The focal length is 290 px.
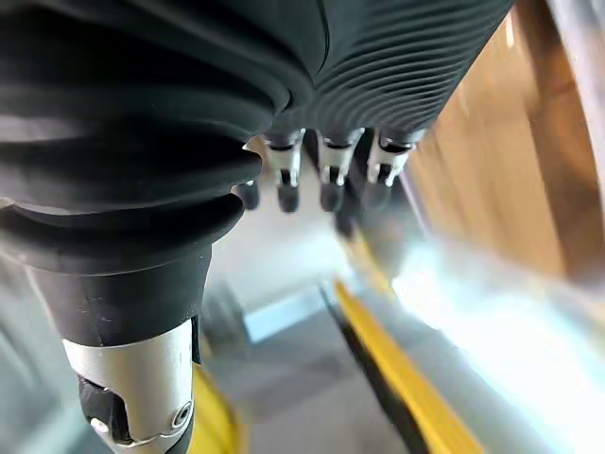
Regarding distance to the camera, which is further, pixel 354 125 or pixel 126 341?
pixel 354 125

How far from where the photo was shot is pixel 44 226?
5.5cm

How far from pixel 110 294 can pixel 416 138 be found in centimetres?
11.1

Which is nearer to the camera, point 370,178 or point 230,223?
point 230,223

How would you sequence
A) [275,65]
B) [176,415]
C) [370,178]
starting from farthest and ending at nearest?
[370,178] > [176,415] > [275,65]

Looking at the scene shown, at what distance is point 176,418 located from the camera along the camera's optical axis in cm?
8.3

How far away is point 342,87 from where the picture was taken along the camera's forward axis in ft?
0.263

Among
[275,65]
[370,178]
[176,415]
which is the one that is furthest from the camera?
[370,178]

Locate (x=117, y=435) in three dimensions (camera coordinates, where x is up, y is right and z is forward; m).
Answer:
(-0.053, -0.048, 0.076)

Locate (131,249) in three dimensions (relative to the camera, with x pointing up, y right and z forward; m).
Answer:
(-0.002, -0.033, 0.057)

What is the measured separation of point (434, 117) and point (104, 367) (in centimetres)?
12.2

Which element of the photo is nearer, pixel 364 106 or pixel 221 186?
pixel 221 186

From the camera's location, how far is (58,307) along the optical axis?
0.063 m

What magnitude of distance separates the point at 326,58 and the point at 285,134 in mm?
44

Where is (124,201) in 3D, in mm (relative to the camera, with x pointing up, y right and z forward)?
(7, -31, 52)

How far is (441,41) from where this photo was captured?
0.208 feet

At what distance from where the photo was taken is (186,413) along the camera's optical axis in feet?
0.289

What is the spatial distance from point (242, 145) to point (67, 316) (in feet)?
0.182

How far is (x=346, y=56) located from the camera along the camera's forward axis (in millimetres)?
67

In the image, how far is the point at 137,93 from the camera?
4.6 centimetres

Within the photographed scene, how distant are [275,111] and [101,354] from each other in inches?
2.85

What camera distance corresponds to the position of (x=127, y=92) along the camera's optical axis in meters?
0.045

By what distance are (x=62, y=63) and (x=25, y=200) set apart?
0.025 meters
